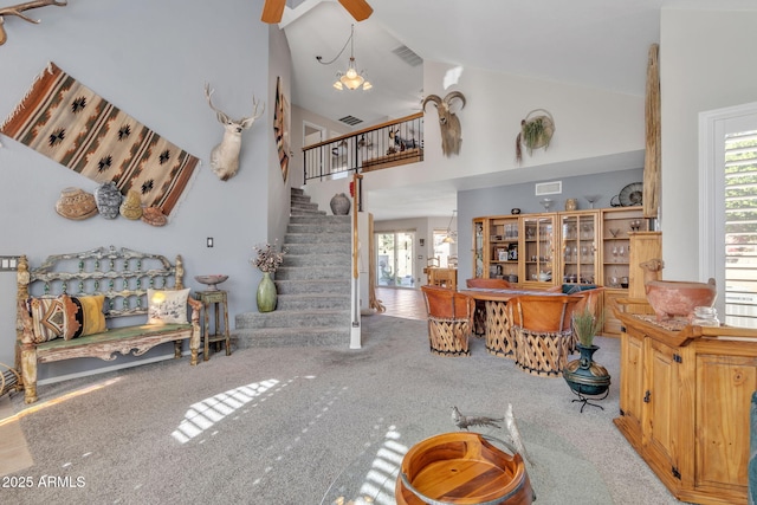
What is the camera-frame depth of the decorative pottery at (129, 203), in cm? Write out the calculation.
Edge pixels: (131, 189), (131, 220)
True span across the line of sight ≈ 33.6 cm
Span in the image = 220 − 189 = 31 px
Focal length ≈ 340 px
Distance from the camera = focal length × true span ÷ span in the image = 340 × 33.6 ÷ 31 = 368.5 cm
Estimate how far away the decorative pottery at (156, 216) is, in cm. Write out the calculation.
Edge pixels: (141, 217), (167, 217)
True span across the line of sight ≈ 30.0 cm
Span in the image = 167 − 141 = 26 px
Distance from the camera = focal length × true span ÷ span in the image = 340 × 30.0 ÷ 26 = 392.3 cm
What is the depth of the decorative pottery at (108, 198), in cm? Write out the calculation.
Edge pixels: (109, 181), (109, 219)
True span across the line of sight ≈ 39.6 cm
Span in the image = 219 − 181 = 38 px
Distance from the camera = focal length × true span ÷ span in the image = 340 × 39.6 ÷ 38 = 354.3 cm
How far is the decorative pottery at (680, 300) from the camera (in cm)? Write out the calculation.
Edge pixels: (645, 295), (716, 295)
True span across the line of sight ≈ 36.0 cm
Span in the image = 716 − 645 = 71 px
Distance from the camera = focal length × true span ÷ span in the image = 340 × 36.0 ÷ 71 = 172.4 cm
